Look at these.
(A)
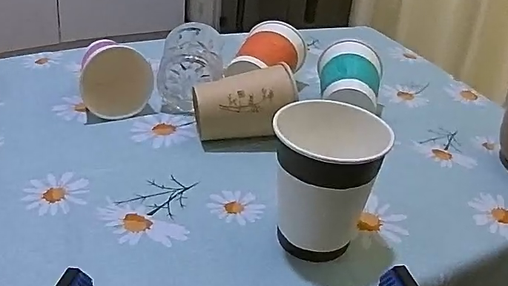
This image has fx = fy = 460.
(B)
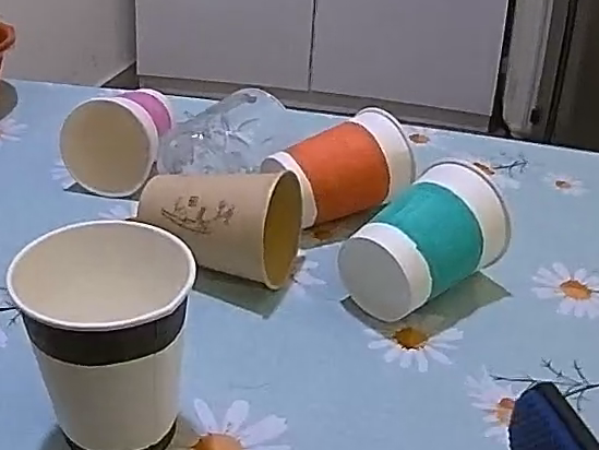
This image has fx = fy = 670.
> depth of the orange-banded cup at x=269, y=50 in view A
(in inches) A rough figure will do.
approx. 19 inches
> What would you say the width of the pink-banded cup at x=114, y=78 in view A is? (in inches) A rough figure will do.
approx. 3 inches
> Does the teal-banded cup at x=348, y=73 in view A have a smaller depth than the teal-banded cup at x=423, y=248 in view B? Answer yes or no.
no
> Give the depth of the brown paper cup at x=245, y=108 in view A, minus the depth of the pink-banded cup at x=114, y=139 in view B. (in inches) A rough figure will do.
-3 inches
